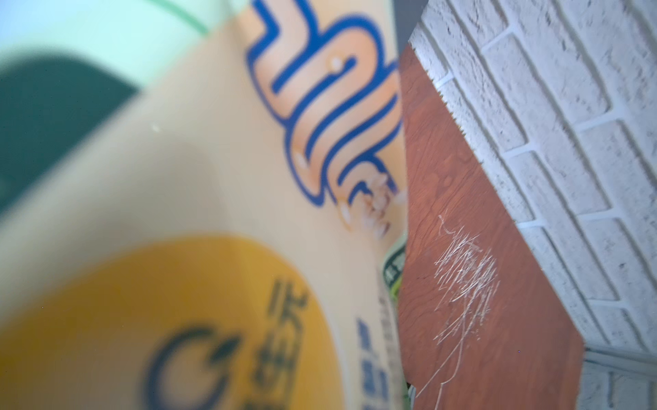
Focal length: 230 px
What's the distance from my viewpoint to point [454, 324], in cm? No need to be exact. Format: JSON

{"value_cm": 31}

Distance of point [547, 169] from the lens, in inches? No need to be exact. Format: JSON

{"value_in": 16}

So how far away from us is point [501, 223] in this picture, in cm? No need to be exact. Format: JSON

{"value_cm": 41}

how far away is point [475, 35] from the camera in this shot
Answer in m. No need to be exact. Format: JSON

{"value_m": 0.37}

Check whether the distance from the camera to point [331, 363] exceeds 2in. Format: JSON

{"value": true}

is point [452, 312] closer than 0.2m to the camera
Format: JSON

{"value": false}

